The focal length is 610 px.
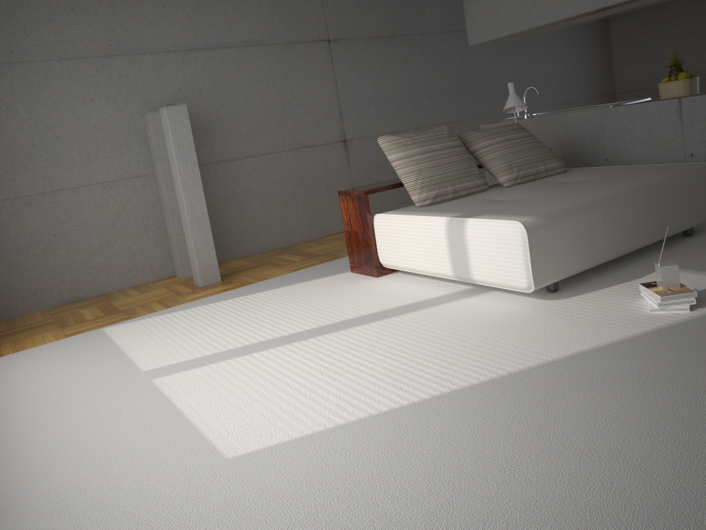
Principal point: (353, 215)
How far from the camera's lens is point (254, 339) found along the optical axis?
3.88 metres

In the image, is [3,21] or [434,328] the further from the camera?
[3,21]

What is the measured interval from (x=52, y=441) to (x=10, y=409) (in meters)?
0.68

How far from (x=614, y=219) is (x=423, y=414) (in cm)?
219

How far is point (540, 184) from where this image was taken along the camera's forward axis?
500 centimetres

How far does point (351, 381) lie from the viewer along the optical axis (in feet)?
9.76

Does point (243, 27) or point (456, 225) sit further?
point (243, 27)

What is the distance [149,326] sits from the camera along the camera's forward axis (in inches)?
181

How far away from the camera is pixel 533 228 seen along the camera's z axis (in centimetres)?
359

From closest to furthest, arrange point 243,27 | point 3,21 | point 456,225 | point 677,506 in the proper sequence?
point 677,506 < point 456,225 < point 3,21 < point 243,27

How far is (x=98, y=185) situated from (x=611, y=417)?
17.2ft

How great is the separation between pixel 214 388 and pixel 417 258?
6.08 feet

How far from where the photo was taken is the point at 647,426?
7.13 ft

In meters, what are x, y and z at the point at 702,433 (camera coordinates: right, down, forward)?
(1.19, 0.74, 2.07)

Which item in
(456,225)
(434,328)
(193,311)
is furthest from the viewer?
(193,311)

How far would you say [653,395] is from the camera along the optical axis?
237cm

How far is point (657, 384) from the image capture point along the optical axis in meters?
2.46

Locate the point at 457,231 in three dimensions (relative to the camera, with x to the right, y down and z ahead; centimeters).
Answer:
(69, 10, 403)

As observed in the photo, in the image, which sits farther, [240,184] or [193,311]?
[240,184]

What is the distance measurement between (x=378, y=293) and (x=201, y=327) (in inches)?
50.7

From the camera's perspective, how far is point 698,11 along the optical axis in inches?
354

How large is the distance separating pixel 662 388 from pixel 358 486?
1.28m

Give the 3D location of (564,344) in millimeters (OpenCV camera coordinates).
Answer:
(1044, 631, 3010)
